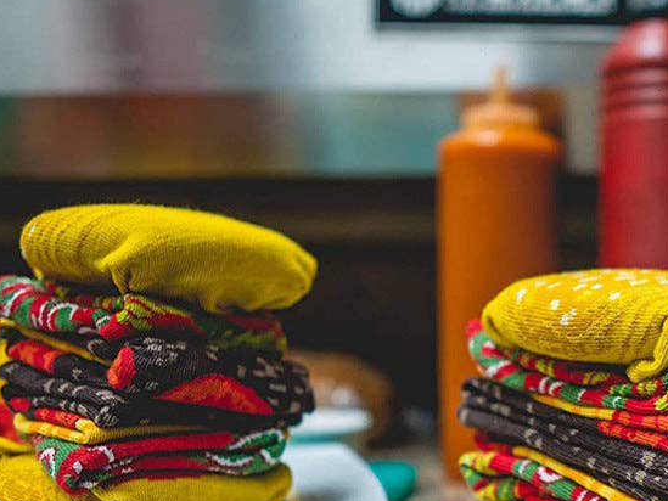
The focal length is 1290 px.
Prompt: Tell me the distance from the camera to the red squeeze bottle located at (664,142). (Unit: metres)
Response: 0.640

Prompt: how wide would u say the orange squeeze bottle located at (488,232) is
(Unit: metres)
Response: 0.060

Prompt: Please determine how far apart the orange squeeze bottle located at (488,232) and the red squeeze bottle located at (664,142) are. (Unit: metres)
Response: 0.098

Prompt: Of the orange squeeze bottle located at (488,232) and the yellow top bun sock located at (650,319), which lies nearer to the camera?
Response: yellow top bun sock

